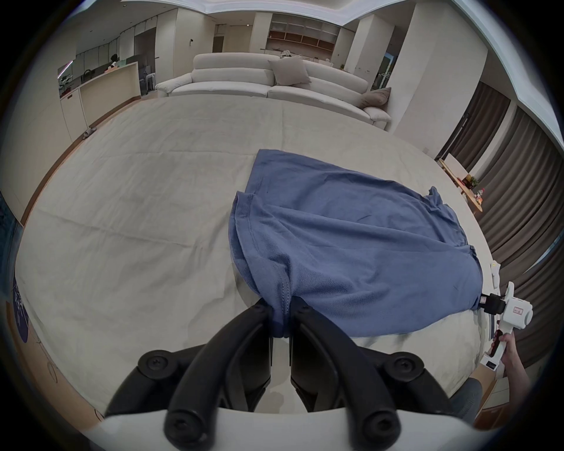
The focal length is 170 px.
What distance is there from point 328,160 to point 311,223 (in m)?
0.228

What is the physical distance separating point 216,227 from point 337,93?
7.456 feet

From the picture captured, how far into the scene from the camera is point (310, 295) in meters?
0.150

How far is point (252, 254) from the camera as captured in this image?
156 mm

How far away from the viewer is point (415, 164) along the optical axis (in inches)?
21.43

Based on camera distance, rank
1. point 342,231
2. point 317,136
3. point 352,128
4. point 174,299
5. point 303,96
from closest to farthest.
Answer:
1. point 174,299
2. point 342,231
3. point 317,136
4. point 352,128
5. point 303,96

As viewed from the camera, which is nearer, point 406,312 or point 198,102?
point 406,312

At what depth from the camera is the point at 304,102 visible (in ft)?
4.483

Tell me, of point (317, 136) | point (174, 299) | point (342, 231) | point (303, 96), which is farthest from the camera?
point (303, 96)

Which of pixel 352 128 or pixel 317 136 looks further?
pixel 352 128

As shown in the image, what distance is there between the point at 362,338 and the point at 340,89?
2.402m

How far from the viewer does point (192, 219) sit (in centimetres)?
21.1

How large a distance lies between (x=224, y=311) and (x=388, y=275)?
0.202 m

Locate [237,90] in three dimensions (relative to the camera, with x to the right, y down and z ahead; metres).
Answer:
(-0.450, -1.362, 1.271)

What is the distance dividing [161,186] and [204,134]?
0.644 feet

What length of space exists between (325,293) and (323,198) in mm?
144

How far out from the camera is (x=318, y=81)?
1.516m

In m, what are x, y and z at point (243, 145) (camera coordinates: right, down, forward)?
(-0.086, -0.180, 0.336)

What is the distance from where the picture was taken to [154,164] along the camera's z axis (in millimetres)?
262

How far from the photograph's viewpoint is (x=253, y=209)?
217 mm

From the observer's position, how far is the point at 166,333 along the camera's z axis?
127 millimetres

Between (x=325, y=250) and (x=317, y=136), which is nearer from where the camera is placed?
(x=325, y=250)

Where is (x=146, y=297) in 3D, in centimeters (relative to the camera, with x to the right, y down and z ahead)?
(-15.8, 8.4, 14.1)
